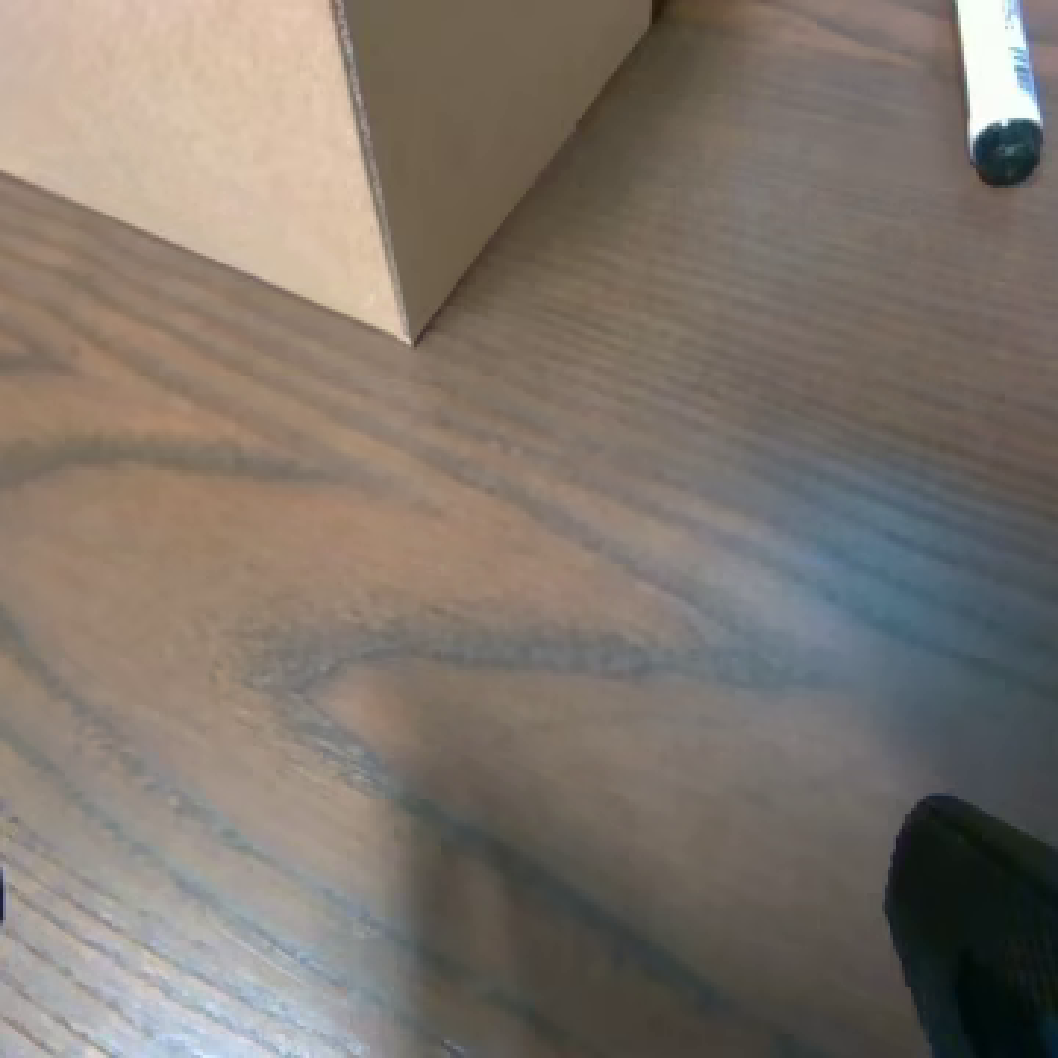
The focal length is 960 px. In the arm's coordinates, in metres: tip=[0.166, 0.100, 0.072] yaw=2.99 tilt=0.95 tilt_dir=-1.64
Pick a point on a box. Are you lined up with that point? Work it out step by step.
Box: pixel (318, 136)
Going straight down, the gripper lands at: (490, 958)
Gap right in the image: about -0.026 m
Gap up in the image: about 0.146 m
Image right, in the arm's axes = (cos(yaw), sin(yaw)) = (cos(2.99), sin(2.99)) = (-0.989, 0.151)
Image up, in the arm's axes = (-sin(yaw), cos(yaw)) = (-0.151, -0.989)
Move = gap right * image right + gap up * image up = -0.026 * (-0.989, 0.151) + 0.146 * (-0.151, -0.989) = (0.004, -0.148) m
New position = tip + move = (0.166, 0.100) + (0.004, -0.148) = (0.170, -0.048) m
Length of the move = sqrt(0.004^2 + (-0.148)^2) = 0.148 m
Lined up (within 0.02 m)? 0.148 >= 0.02, so no
